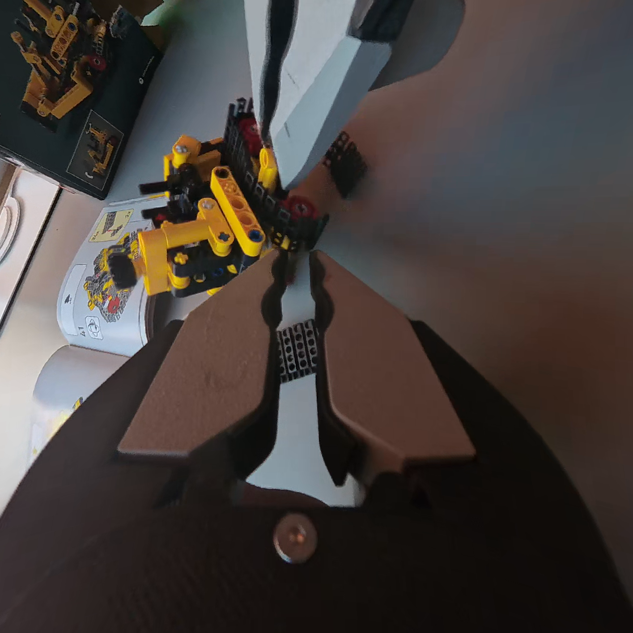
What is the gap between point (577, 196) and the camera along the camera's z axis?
5.32 inches

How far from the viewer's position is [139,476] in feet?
0.204

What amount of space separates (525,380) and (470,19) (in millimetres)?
170

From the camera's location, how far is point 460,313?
0.147 meters

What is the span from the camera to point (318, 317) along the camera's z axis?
10.7cm

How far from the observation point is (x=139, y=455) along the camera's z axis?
0.213ft

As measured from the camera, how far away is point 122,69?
0.269 metres

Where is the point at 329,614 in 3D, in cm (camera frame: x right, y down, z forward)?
(0.1, 3.5, 4.7)

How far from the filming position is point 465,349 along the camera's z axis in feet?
0.473

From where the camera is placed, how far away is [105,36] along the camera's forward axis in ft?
0.813

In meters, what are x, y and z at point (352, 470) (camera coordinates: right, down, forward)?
(0.007, 0.031, 0.078)

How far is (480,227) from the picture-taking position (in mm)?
149

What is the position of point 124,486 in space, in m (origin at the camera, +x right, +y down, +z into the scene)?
(-0.032, 0.028, 0.061)

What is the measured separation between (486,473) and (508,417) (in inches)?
0.57

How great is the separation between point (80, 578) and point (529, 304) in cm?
14.5

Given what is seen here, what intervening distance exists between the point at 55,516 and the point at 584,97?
0.203 meters
